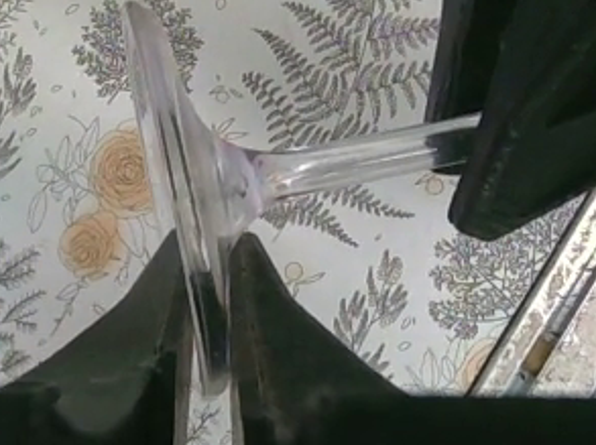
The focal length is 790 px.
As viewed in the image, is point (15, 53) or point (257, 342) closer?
point (257, 342)

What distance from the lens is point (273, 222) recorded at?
36.4 cm

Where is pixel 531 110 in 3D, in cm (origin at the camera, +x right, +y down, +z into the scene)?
(3.5, -1.7, 12.0)

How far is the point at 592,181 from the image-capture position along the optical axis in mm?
149

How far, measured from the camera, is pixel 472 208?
0.489ft

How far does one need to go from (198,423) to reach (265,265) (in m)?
0.263

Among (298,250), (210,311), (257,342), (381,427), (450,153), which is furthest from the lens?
(298,250)

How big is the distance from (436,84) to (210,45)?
9.23 inches

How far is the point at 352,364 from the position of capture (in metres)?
0.089

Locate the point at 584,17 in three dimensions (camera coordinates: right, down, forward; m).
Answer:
(0.035, -0.025, 0.099)

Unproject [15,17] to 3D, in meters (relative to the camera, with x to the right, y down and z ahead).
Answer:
(-0.141, -0.102, 0.376)

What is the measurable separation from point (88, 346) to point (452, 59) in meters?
0.083

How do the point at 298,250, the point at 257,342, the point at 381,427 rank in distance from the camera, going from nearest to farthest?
the point at 381,427 → the point at 257,342 → the point at 298,250

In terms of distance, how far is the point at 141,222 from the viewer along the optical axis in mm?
370

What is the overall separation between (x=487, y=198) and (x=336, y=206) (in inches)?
8.59

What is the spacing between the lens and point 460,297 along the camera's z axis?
357 millimetres

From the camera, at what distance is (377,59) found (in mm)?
360

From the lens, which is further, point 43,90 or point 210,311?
point 43,90

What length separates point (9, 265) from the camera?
1.234 ft

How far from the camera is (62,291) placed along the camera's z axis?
1.226 ft

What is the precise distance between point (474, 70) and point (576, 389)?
0.816ft

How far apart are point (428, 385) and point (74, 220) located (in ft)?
0.586

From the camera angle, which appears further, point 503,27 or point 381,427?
point 503,27
